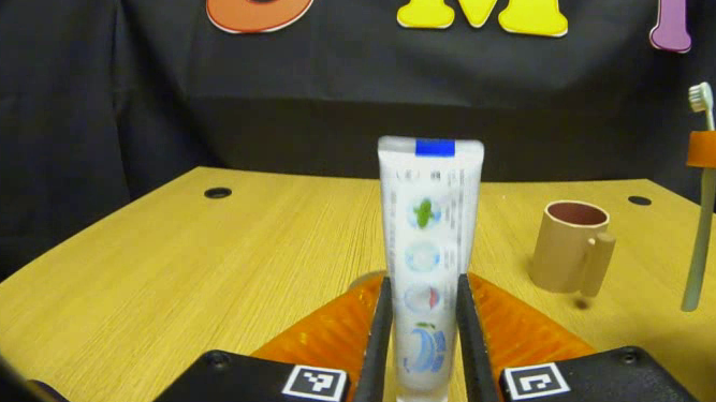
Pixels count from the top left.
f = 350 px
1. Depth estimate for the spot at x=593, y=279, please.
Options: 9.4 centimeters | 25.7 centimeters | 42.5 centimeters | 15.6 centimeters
25.7 centimeters
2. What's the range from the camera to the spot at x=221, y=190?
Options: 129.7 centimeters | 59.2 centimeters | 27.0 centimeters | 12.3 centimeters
59.2 centimeters
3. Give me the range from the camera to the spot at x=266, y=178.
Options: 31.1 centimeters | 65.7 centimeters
65.7 centimeters
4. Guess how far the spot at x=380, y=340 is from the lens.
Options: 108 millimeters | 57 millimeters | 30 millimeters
108 millimeters
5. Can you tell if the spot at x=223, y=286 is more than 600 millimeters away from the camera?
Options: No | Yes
No
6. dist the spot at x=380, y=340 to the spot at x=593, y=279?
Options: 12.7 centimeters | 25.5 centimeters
25.5 centimeters
